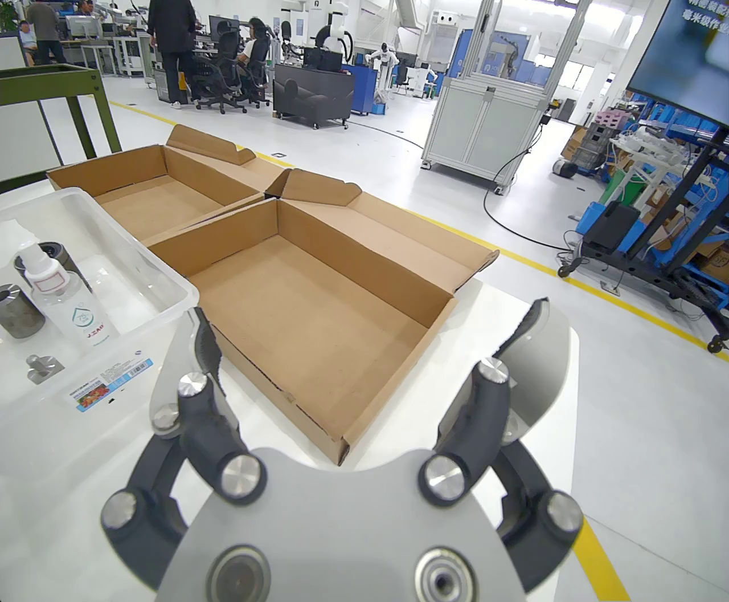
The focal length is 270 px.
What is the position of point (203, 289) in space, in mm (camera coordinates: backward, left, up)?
(-376, 213, 1)

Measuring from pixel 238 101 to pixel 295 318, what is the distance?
510.6cm

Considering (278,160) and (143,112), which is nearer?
(278,160)

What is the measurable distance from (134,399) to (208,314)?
125 millimetres

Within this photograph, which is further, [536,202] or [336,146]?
[336,146]

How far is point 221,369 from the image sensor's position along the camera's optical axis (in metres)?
0.30

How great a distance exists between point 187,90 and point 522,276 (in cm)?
481.0

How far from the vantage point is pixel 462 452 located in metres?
0.07

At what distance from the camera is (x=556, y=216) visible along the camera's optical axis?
2479 mm

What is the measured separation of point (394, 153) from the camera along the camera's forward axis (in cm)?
329.1

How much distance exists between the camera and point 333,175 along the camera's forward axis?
239.4 cm

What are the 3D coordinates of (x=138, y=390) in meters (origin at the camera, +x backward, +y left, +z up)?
(-0.245, 0.202, -0.093)

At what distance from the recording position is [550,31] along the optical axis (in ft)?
8.16

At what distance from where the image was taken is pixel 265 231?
466 millimetres

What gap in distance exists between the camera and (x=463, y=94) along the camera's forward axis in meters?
2.50

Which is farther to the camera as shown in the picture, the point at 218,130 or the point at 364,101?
the point at 364,101

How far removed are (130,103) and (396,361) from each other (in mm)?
5024
